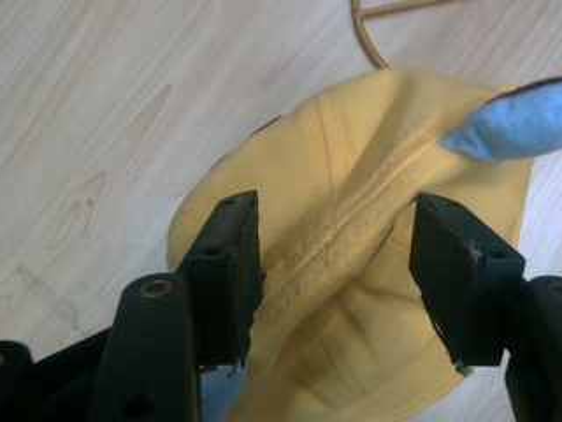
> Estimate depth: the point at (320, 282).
around 0.126 metres
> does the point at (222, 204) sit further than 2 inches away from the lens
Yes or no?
yes
